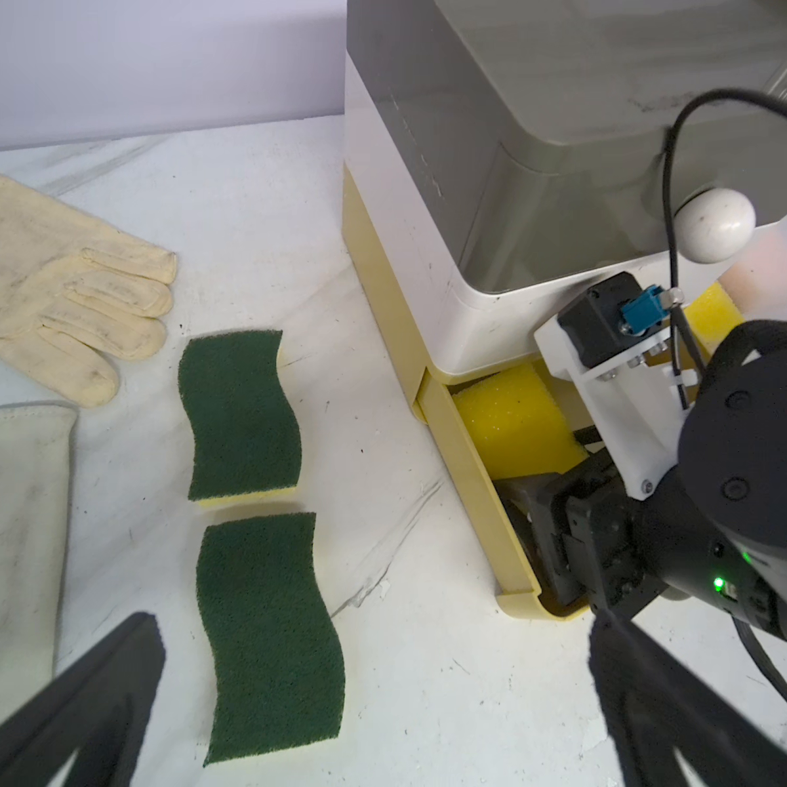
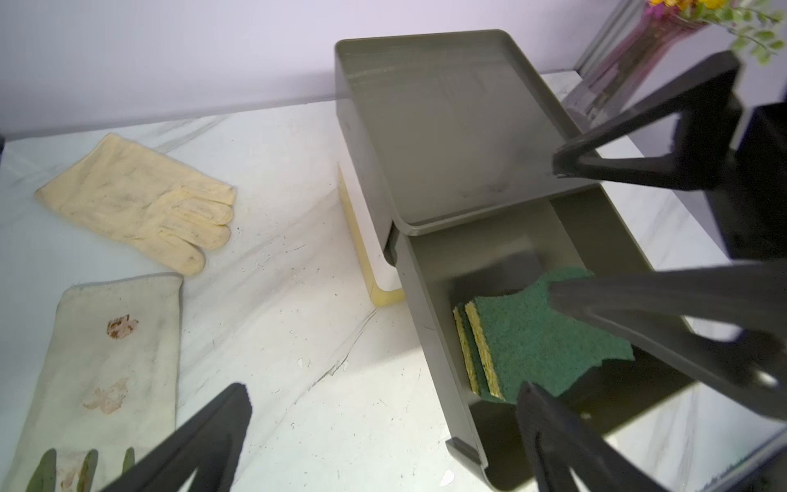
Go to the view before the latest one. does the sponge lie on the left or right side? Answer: left
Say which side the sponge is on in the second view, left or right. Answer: right
